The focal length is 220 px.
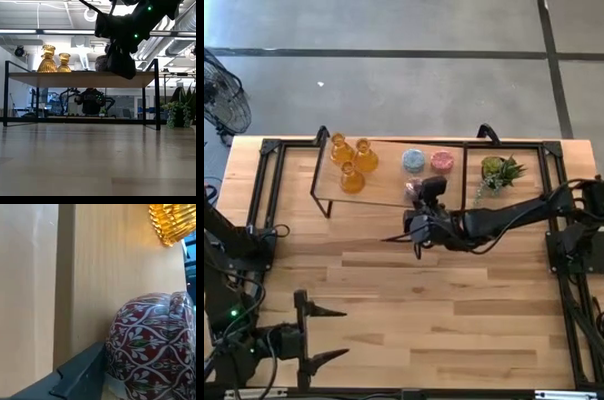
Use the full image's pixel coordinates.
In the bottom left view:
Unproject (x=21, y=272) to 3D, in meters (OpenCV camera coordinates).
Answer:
(-0.082, -0.032, 0.261)

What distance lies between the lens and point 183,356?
0.08m

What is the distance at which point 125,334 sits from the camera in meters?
0.09

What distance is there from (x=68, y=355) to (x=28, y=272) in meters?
0.19

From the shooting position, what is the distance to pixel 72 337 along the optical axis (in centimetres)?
10.0

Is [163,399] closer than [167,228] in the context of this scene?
Yes

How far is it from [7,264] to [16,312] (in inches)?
2.03

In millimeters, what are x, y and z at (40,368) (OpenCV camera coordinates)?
(-63, 74, 256)

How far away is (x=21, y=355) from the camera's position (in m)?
0.24

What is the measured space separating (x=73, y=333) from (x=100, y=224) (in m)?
0.07

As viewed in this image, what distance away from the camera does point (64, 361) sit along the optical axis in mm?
99

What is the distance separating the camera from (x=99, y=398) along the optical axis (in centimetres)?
9.1

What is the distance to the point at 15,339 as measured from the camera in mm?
240

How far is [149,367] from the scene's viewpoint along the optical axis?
0.272 feet

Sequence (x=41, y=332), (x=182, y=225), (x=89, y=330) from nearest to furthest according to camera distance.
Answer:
(x=89, y=330) → (x=182, y=225) → (x=41, y=332)

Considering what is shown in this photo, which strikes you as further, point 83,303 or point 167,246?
point 167,246

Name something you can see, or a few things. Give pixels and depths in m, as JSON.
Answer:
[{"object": "mauve patterned holder", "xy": [150, 355], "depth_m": 0.084}]

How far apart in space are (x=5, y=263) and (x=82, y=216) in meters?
0.15
